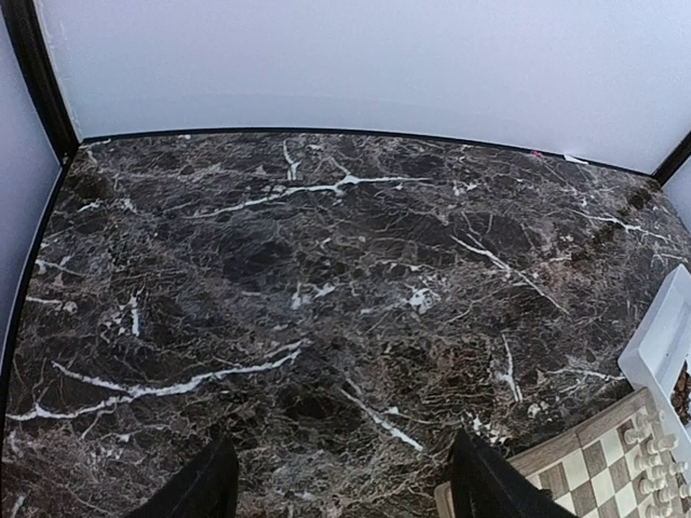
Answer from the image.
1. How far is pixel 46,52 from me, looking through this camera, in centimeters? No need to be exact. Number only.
31
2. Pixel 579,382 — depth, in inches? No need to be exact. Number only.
13
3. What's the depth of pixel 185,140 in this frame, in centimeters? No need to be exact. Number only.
42
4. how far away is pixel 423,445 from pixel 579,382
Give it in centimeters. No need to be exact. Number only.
20
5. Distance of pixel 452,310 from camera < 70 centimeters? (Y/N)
Y
